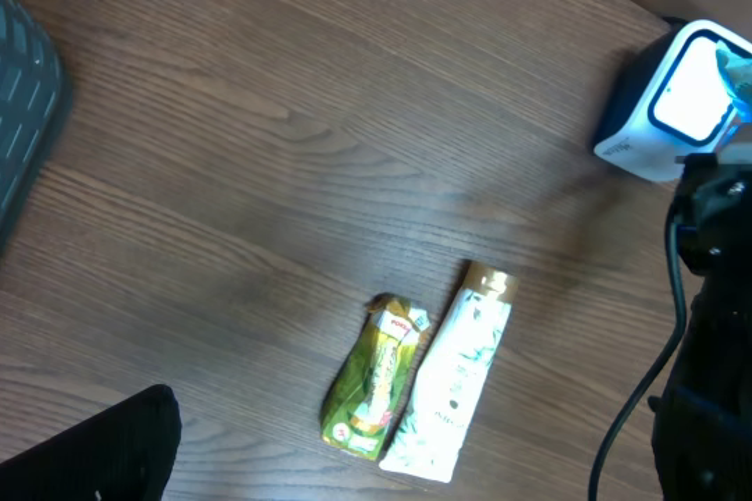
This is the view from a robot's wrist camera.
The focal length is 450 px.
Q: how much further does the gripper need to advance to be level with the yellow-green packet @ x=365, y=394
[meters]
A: 0.216 meters
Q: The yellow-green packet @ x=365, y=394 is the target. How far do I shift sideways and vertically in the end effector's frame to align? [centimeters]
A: left: 3.7 centimeters, down: 20.1 centimeters
